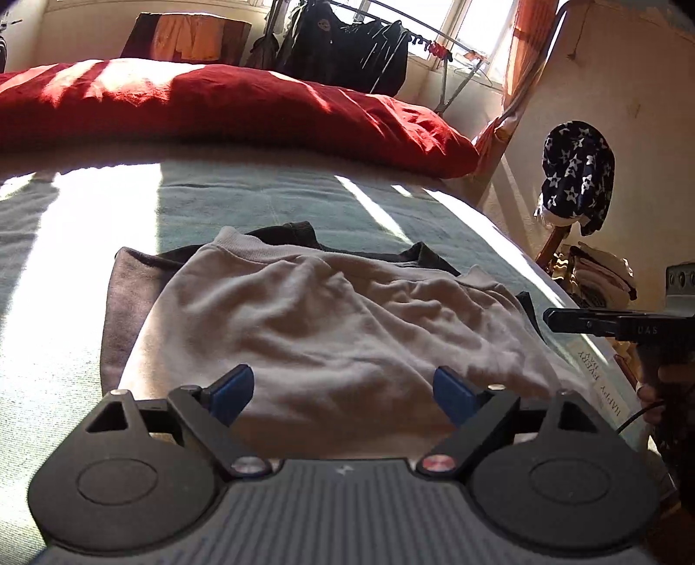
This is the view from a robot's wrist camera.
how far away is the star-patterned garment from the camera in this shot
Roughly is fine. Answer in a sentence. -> Looking through the camera, the star-patterned garment is about 81 cm away.
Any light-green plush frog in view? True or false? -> false
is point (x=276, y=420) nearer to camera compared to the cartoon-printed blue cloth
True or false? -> I don't see any cartoon-printed blue cloth in this image.
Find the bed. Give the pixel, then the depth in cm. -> (x=269, y=195), 44 cm
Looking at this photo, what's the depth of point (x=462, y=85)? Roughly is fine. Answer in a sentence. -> The distance between the lens and point (x=462, y=85) is 189 cm.
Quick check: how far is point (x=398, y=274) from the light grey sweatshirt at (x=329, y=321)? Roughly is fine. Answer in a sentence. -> As the crow flies, point (x=398, y=274) to the light grey sweatshirt at (x=329, y=321) is 10 cm.
